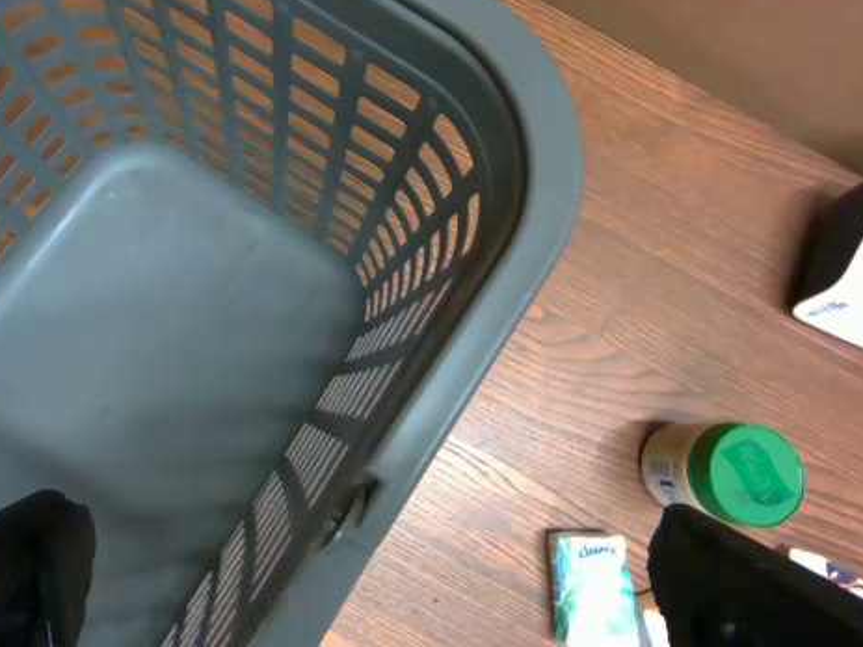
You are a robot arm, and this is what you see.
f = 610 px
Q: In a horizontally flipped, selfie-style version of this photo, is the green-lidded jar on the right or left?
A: Left.
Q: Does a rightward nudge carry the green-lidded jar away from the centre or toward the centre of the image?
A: Away from the centre.
